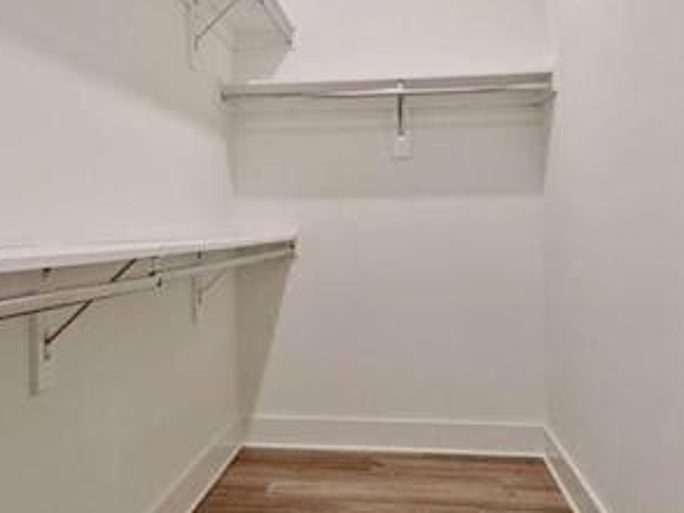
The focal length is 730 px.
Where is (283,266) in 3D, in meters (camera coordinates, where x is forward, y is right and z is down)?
(3.29, -0.27, 0.05)

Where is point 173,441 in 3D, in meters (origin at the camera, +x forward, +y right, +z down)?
(2.40, -0.57, 0.62)

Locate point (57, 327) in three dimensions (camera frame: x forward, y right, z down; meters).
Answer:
(1.54, -0.62, 0.16)

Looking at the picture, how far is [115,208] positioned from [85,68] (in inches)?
14.7

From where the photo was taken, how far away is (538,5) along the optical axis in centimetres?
319

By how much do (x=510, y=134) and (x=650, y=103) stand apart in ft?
4.69

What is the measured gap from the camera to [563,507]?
106 inches

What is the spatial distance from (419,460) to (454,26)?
1.86 metres

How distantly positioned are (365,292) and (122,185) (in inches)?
60.9

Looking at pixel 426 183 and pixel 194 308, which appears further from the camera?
pixel 426 183

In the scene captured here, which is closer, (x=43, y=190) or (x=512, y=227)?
(x=43, y=190)

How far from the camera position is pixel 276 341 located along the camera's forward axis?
331cm

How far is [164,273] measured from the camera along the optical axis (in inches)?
68.2

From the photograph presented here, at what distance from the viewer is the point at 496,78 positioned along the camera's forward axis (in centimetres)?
296

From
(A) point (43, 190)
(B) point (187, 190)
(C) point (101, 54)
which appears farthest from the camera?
(B) point (187, 190)

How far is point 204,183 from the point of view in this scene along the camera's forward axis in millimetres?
2817

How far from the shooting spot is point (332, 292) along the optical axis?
328cm

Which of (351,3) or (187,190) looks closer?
(187,190)

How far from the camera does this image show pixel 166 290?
7.84ft

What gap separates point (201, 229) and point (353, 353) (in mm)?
967

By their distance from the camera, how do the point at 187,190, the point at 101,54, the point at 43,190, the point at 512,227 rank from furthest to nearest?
1. the point at 512,227
2. the point at 187,190
3. the point at 101,54
4. the point at 43,190

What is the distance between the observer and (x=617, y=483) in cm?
216

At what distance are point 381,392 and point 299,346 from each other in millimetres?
414
